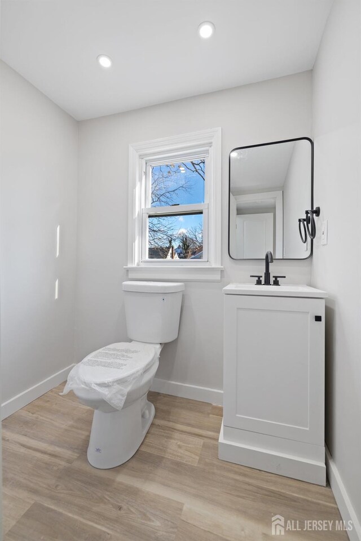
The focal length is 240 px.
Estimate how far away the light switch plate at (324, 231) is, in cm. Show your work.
Endpoints: (324, 220), (323, 245)
Real size ≈ 14.0 cm
Size in pixels = √((324 − 323)² + (245 − 220)²) = 25 px
Distance = focal length × real size / size in pixels = 240 × 14.0 / 25 = 134.4 cm
